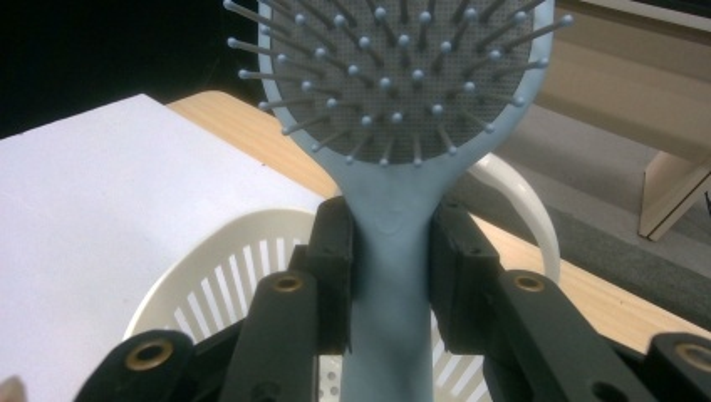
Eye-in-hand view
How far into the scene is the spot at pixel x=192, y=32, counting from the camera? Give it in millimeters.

About 1109mm.

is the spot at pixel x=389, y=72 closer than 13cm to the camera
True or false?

True.

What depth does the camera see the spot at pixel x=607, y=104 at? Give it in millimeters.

Roughly 1289mm.

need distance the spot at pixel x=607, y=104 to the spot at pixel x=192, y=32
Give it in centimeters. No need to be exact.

Roughly 142cm.

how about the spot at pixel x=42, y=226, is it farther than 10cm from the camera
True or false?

True.

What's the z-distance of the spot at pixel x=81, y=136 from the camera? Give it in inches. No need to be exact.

14in or so.

